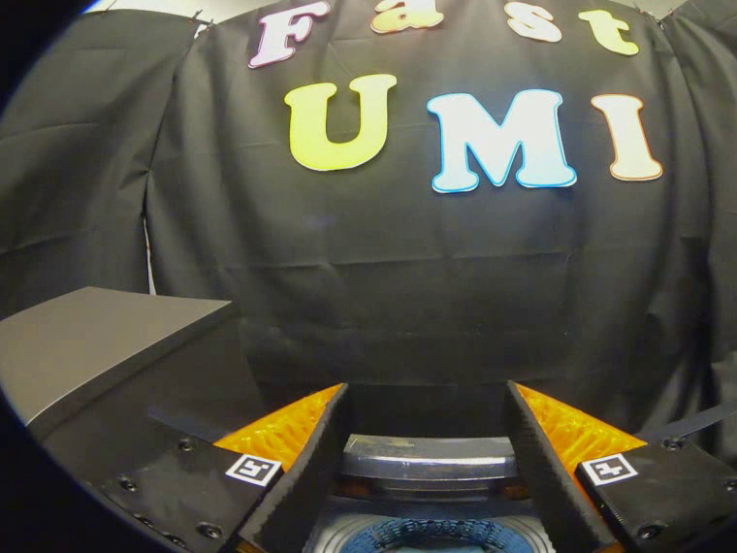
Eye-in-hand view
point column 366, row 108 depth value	74.8 cm.
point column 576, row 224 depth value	62.9 cm.
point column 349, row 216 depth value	81.2 cm.
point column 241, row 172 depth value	83.1 cm.
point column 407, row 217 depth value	77.1 cm.
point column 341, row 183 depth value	80.6 cm.
